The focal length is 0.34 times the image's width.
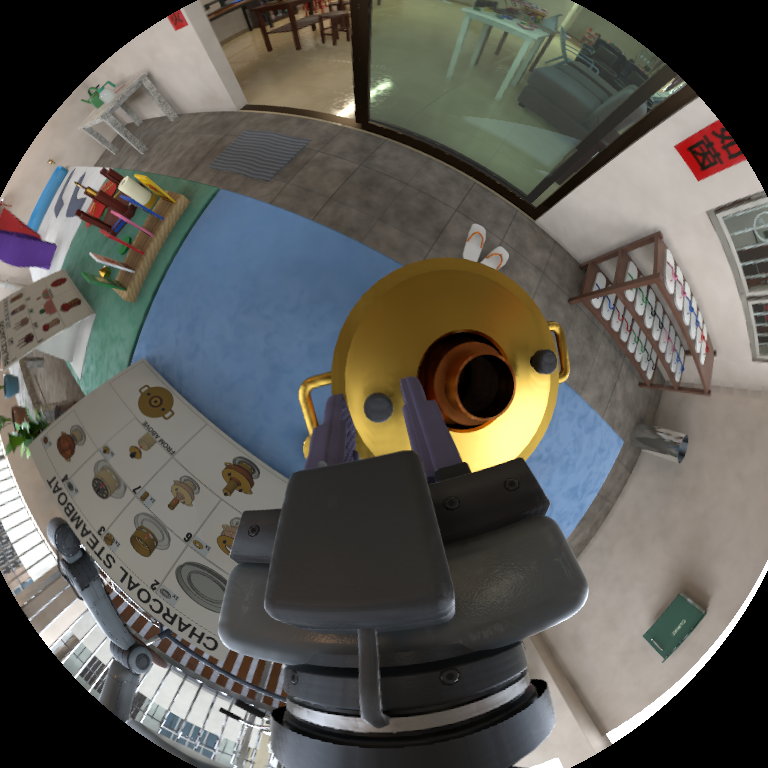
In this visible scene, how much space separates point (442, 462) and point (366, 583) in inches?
2.43

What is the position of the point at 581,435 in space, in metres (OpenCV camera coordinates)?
(0.392, 0.102, 0.399)

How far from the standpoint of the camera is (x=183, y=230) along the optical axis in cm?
33.3

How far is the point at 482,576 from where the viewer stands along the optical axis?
42 millimetres

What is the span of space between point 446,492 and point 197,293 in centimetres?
48.1

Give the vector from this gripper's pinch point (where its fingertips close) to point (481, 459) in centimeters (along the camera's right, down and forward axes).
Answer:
(9.4, 5.6, 5.9)

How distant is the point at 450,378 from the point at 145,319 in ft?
1.888

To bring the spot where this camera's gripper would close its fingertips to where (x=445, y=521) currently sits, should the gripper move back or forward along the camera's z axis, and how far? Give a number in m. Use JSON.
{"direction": "back", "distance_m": 0.100}

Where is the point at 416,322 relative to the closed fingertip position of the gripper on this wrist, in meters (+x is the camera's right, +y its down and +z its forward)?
(0.031, -0.062, 0.044)

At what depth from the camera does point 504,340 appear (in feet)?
0.665

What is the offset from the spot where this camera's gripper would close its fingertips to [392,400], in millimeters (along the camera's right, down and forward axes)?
(11, 0, 48)

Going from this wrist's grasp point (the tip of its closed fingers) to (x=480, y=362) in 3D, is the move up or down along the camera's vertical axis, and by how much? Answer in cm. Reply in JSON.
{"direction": "up", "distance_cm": 3.7}

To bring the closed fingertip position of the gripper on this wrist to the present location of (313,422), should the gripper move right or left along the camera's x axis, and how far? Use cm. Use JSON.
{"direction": "left", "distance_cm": 6.1}

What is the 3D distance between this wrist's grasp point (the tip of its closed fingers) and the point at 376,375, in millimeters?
53

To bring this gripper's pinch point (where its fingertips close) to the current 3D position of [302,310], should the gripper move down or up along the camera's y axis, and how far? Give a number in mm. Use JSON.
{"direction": "up", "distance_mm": 122}

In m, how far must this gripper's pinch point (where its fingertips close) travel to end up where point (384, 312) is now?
0.087

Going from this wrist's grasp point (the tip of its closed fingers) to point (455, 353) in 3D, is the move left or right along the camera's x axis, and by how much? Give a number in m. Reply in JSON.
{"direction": "right", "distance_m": 0.057}

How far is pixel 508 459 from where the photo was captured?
22.4 cm

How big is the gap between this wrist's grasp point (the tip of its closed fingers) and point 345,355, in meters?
0.070

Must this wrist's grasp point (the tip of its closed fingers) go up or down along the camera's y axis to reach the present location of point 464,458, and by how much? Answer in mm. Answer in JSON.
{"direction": "down", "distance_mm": 53}
